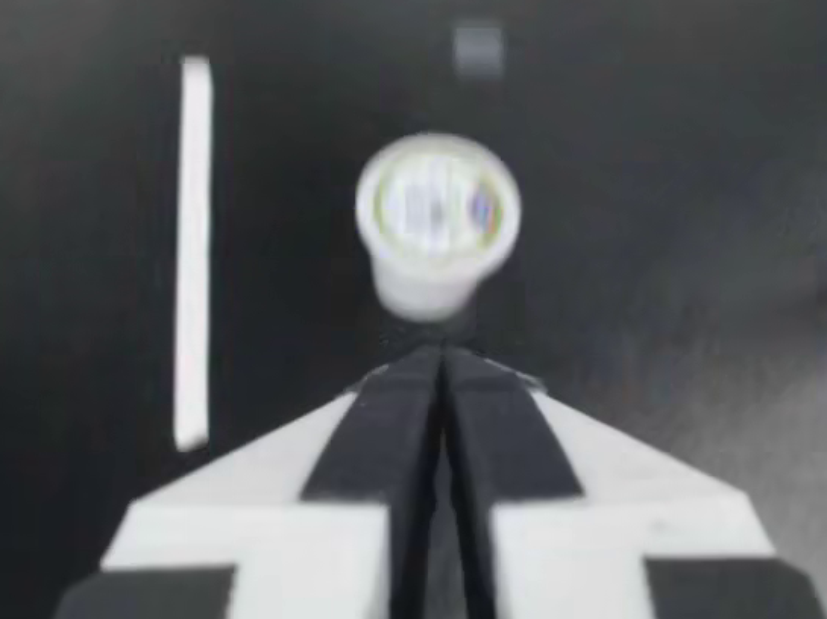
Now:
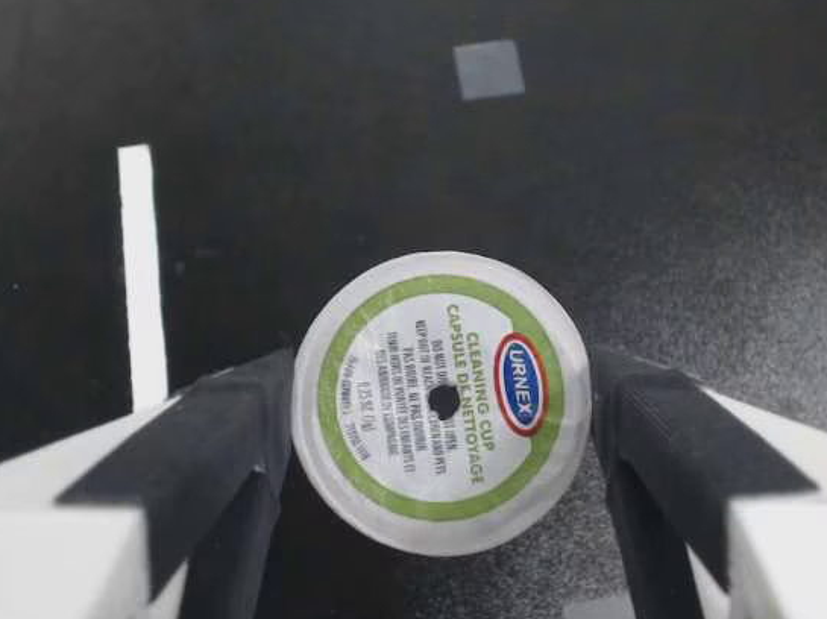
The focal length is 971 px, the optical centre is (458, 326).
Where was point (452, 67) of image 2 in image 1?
[454, 37]
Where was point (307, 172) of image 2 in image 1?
[336, 97]
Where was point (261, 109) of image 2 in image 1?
[305, 49]
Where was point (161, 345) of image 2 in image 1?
[211, 206]
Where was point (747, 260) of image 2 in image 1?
[663, 197]
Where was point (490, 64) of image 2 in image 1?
[483, 39]
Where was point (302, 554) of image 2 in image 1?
[307, 366]
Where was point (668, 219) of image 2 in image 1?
[607, 162]
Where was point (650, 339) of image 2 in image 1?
[585, 244]
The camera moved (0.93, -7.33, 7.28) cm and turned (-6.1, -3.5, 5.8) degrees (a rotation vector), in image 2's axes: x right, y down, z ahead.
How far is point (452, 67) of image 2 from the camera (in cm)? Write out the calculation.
Match in image 1: (454, 37)
Lens distortion: small
Without the rotation = (454, 37) rotated by (6.1, 3.5, -5.8) degrees = (479, -81)
Parallax in y = -81 - 67 = -148 px
Pixels from centre = -81 - 326 = -407 px
Depth = (focal length * move down - pixels from centre * move ahead) / parallax = (971 * (-7.33) - (-407) * 7.28) / (-148) = (-7117.43 - (-2962.96)) / (-148) = -4154.47 / (-148) = 28.1 cm
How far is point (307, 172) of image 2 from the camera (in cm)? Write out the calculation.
Match in image 1: (336, 97)
Lens distortion: small
Without the rotation = (336, 97) rotated by (6.1, 3.5, -5.8) degrees = (365, -2)
Parallax in y = -2 - 172 = -174 px
Pixels from centre = -2 - 326 = -328 px
Depth = (focal length * move down - pixels from centre * move ahead) / parallax = (971 * (-7.33) - (-328) * 7.28) / (-174) = (-7117.43 - (-2387.84)) / (-174) = -4729.59 / (-174) = 27.2 cm
